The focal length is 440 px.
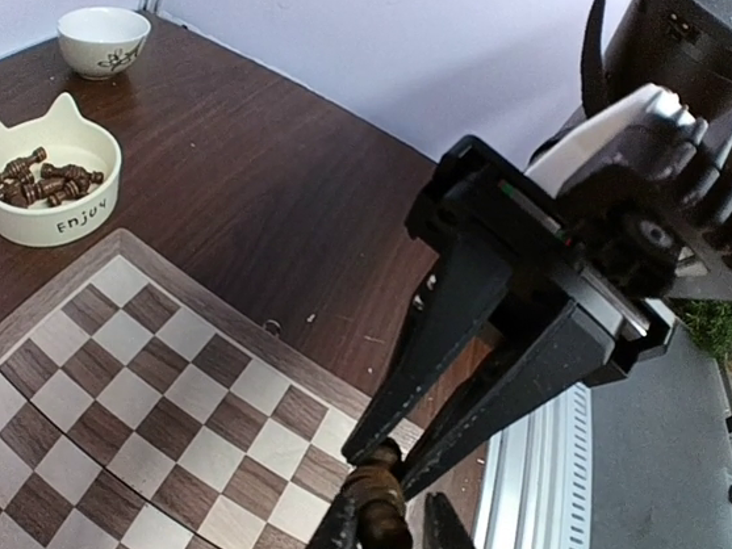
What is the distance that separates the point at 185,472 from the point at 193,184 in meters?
0.27

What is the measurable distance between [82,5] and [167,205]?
0.45 metres

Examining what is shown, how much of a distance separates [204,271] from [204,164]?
5.43 inches

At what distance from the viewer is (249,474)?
0.23 metres

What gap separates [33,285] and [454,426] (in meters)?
0.31

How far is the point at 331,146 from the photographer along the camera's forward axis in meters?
0.54

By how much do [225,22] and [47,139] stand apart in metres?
0.45

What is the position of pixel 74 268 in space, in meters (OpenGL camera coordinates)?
(-0.203, 0.005, -0.264)

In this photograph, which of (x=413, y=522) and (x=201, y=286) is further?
(x=201, y=286)

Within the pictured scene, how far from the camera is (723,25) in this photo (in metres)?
0.09

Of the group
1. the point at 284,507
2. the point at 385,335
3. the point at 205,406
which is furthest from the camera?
the point at 385,335

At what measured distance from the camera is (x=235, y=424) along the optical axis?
252 mm

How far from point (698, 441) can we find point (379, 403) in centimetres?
62.3

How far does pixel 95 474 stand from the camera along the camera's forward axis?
194mm

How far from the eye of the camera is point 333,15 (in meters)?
0.59

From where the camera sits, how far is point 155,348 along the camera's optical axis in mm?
259

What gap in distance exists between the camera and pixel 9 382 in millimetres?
199

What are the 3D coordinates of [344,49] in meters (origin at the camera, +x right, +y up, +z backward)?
(-0.035, 0.346, -0.622)

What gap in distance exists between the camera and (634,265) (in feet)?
0.28

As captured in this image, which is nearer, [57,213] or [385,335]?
[57,213]

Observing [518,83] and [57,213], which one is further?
[518,83]

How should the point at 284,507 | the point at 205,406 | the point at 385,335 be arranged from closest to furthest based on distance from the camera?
1. the point at 284,507
2. the point at 205,406
3. the point at 385,335

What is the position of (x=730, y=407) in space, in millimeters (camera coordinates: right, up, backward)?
(659, -241, -590)
